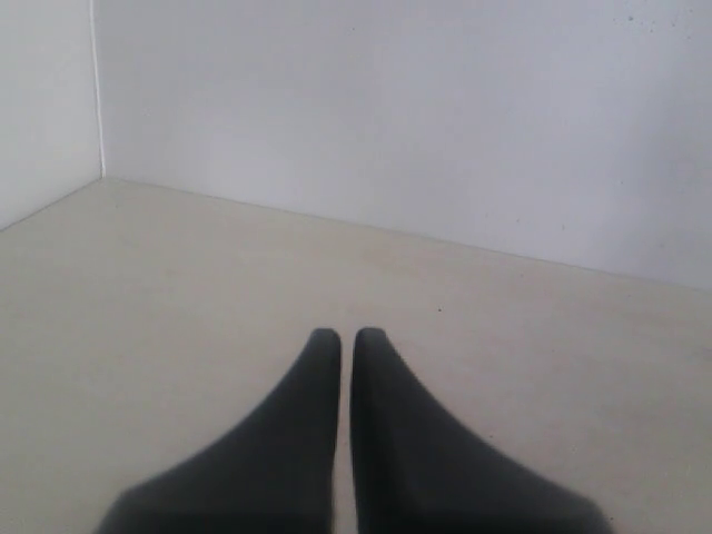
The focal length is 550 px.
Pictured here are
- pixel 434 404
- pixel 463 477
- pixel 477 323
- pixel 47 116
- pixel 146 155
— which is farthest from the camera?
pixel 146 155

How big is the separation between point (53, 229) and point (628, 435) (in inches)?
22.71

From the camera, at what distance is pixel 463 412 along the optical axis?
0.412 meters

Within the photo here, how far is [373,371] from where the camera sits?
0.308ft

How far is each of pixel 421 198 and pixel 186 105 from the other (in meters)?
0.305

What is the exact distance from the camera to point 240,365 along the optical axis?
1.409ft

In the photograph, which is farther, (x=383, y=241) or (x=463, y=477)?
(x=383, y=241)

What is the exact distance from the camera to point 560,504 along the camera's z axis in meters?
0.055

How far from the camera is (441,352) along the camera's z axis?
477mm

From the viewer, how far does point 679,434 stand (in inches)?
16.49

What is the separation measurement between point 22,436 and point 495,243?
516 mm

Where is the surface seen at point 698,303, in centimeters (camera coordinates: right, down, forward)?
(38.6, 6.8, 62.1)

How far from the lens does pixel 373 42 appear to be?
23.25 inches

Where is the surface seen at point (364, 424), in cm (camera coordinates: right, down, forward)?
(0.2, 2.9, 8.8)

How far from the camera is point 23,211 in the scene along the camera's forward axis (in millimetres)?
614

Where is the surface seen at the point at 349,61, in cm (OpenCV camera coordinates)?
(-0.4, -19.9, 60.4)

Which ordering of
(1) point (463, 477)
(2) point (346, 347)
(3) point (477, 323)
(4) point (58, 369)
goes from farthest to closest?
(3) point (477, 323) → (4) point (58, 369) → (2) point (346, 347) → (1) point (463, 477)

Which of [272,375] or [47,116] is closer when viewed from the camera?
[272,375]

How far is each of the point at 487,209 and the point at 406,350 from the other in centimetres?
25.4

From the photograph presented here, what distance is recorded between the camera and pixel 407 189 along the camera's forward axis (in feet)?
2.170

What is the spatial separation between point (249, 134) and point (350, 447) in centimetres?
59.1

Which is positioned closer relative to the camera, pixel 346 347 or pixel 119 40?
pixel 346 347

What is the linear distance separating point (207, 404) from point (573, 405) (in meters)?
0.280
